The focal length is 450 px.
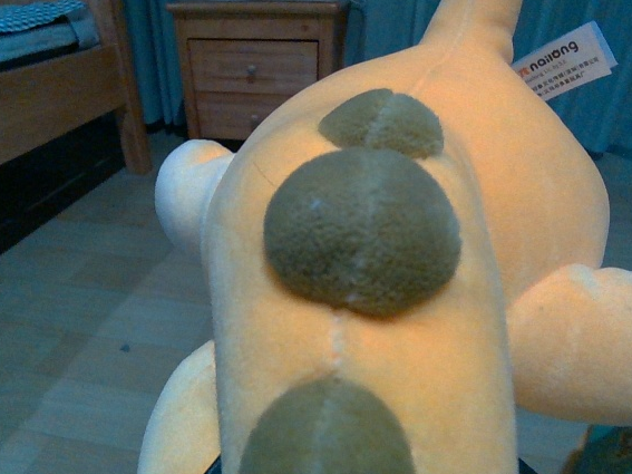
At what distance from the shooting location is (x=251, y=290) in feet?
0.224

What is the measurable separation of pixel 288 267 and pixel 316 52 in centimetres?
136.7

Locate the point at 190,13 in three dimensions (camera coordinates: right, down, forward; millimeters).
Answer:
(-382, -677, 1329)

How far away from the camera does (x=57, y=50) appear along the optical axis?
3.672ft

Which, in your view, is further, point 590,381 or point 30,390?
point 30,390

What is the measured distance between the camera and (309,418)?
0.213 ft

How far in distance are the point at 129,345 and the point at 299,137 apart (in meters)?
0.841

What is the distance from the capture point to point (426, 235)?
0.061 m

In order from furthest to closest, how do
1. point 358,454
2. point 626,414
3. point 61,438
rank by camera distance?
1. point 61,438
2. point 626,414
3. point 358,454

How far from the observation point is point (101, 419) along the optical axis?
0.692 meters

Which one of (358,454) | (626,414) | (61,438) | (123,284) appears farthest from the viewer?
(123,284)

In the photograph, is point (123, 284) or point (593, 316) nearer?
point (593, 316)

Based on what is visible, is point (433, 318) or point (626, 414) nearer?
point (433, 318)

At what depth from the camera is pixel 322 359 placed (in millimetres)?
66

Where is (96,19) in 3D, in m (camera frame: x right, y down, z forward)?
(-0.616, -0.611, 1.222)

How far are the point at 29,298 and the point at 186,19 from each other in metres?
0.934

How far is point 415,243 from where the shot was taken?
0.198 feet

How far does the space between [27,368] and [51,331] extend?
8.3cm

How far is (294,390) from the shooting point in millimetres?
67

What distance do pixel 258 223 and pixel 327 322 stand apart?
0.062 ft

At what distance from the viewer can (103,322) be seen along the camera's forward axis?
2.812ft

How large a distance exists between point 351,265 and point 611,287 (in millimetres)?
79

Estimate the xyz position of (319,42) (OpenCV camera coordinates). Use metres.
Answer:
(0.010, -0.569, 1.296)
